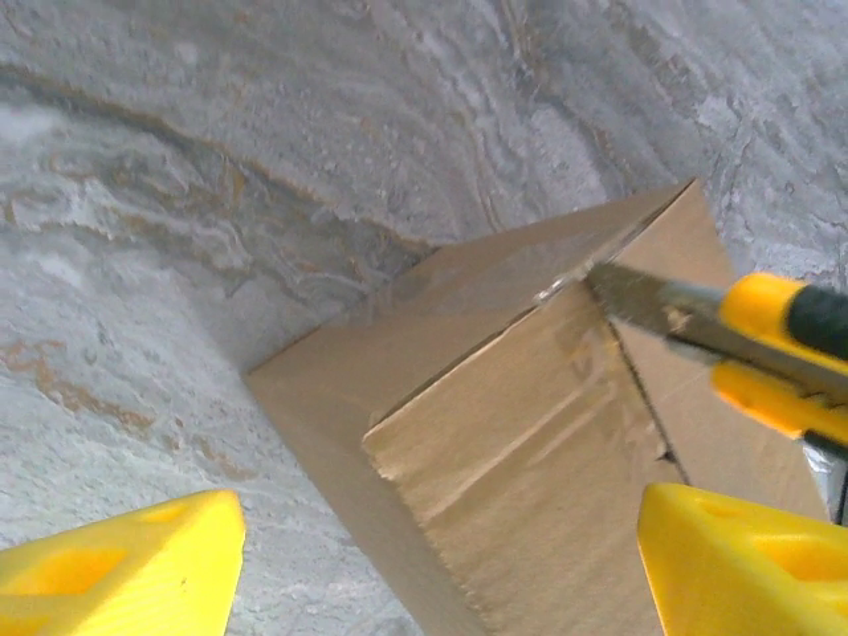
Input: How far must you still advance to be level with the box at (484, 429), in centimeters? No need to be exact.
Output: 3 cm
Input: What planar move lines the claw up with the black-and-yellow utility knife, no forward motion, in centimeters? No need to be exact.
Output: 6 cm to the right, then 3 cm up
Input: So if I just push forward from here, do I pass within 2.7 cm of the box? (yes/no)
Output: yes
